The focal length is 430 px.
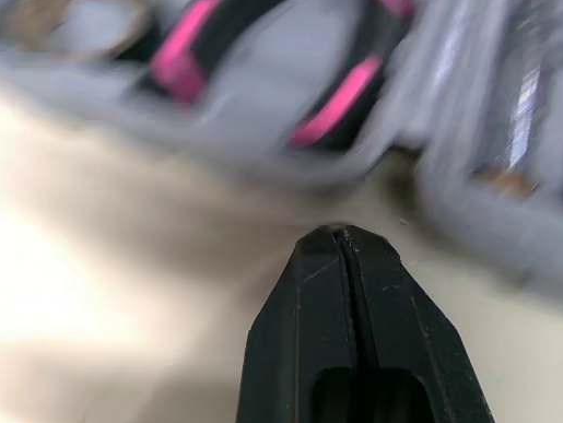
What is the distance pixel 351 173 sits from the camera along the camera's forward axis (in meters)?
0.096

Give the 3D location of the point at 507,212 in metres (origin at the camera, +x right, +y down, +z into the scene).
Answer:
(0.049, 0.000, 0.091)

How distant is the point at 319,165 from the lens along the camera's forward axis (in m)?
0.097

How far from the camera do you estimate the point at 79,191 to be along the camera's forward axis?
107 mm

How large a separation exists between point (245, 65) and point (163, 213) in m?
0.046

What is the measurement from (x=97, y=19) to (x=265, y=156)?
7.0 cm

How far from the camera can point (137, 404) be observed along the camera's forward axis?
8.7 centimetres

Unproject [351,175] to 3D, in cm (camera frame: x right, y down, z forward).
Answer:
(1.6, -0.8, 9.6)

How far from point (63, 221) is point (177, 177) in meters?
0.028

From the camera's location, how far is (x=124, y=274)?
99 mm

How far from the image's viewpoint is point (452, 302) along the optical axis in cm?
9.3

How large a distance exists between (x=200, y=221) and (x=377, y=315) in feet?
0.175

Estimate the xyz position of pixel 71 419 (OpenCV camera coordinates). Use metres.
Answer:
(-0.041, 0.040, 0.085)

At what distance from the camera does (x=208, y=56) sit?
0.115m

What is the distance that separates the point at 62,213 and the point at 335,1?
0.097 m

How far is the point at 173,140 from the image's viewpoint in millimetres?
102

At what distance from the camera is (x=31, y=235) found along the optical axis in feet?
0.335

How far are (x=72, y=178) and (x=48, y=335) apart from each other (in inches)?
1.48

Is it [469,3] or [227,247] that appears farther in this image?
[469,3]
